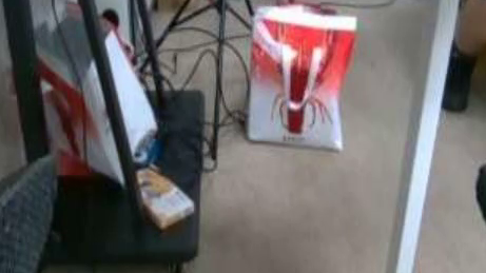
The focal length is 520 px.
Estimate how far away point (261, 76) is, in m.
1.510
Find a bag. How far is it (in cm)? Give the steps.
Pixel: (302, 45)
Edge pixels: (251, 70), (342, 80)
Size in the image = √((342 − 251)² + (80 − 70)²) = 92 px
Physical size ≈ 26.2 cm
Depth = focal length × physical size / size in the image = 520 × 26.2 / 92 = 148.1 cm
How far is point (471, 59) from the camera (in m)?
1.765
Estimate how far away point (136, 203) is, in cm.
112.7
